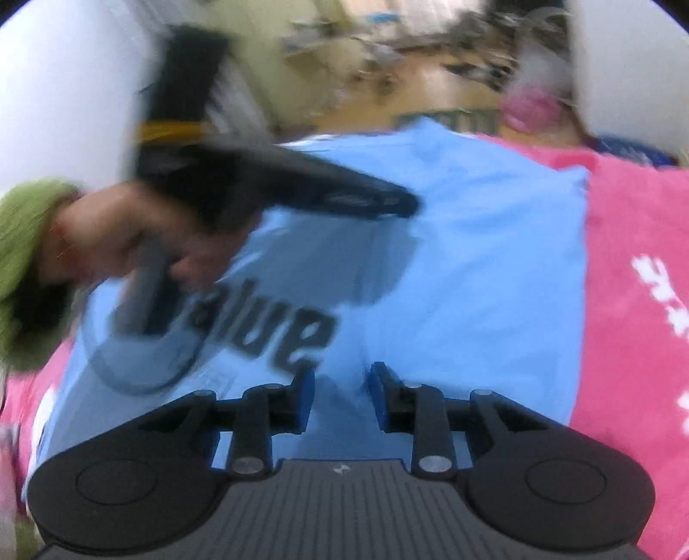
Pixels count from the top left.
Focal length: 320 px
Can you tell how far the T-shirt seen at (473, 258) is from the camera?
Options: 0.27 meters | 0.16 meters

0.16 meters

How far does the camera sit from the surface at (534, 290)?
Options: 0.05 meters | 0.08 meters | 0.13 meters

0.13 meters

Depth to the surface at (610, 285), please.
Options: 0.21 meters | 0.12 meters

0.12 meters

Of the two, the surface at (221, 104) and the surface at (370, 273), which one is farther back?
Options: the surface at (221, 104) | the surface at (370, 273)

the surface at (221, 104)

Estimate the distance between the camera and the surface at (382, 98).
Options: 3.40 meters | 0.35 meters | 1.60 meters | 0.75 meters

1.60 meters

